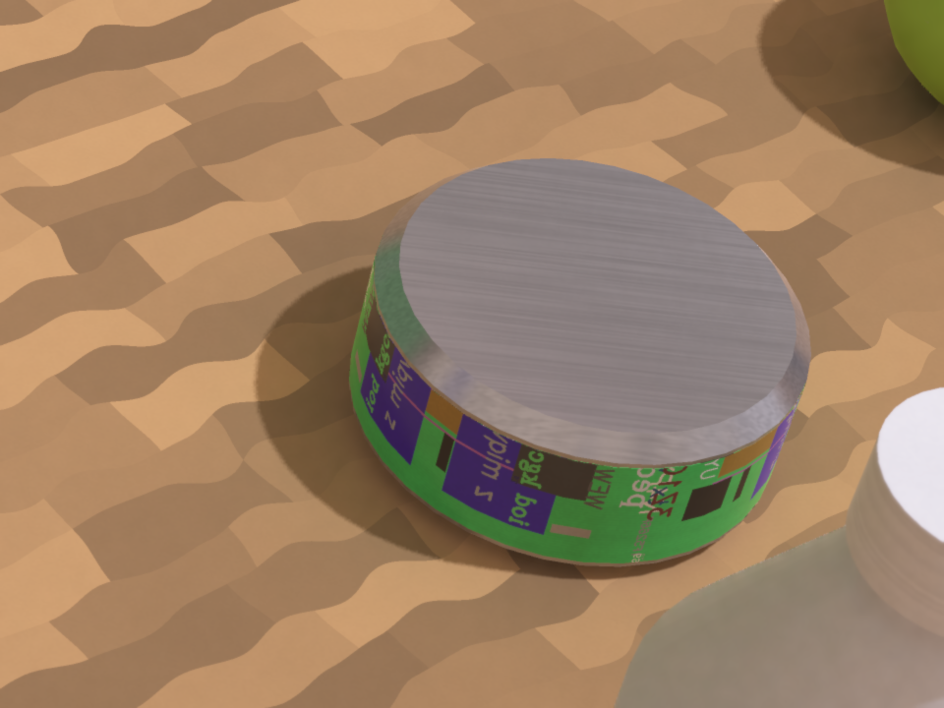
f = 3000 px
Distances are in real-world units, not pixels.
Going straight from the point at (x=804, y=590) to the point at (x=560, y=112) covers 314 millimeters.
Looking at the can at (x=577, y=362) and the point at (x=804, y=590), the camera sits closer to the point at (x=804, y=590).
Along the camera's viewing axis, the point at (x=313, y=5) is 673 millimeters out.
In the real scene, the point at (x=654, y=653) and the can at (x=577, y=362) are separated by 173 millimeters, point to point.
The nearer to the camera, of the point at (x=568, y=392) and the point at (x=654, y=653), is the point at (x=654, y=653).
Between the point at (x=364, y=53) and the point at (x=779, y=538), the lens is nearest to the point at (x=779, y=538).
